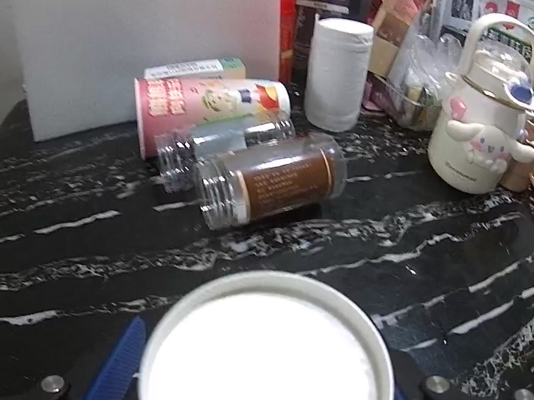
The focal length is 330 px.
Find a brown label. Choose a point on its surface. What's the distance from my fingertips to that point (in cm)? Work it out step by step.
Where the fingertips would meet: at (246, 310), depth ≈ 13.1 cm
Brown label: at (301, 181), depth ≈ 25.9 cm
Ahead = object depth − fingertip depth = 25.9 − 13.1 = 12.8 cm
Right of the fingertips ≈ 4.4 cm
Down from the fingertips ≈ -6.8 cm
Straight-line distance = √(ahead² + right² + down²) = √(12.8² + 4.4² + (-6.8)²) = 15.1 cm
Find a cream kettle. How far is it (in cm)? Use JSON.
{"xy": [489, 104], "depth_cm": 23.9}
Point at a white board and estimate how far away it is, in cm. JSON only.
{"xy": [101, 14], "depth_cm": 32.0}
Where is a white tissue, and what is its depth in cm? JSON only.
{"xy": [340, 53], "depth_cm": 32.6}
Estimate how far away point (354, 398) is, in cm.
6.5
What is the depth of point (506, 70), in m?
0.216
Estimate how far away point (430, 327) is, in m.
0.216
